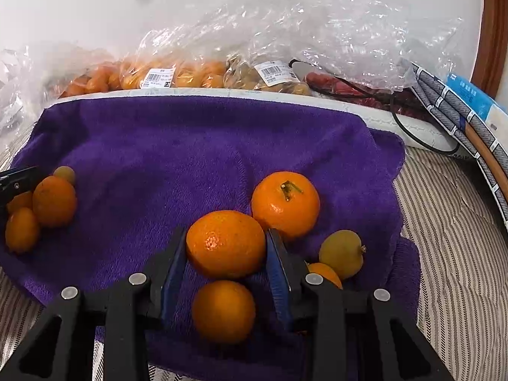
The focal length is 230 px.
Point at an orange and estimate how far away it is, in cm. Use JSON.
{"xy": [225, 244], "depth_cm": 10.0}
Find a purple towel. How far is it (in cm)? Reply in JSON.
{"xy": [206, 146], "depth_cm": 21.2}
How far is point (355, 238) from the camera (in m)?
0.110
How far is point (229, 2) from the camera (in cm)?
28.4
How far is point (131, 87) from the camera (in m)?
0.312
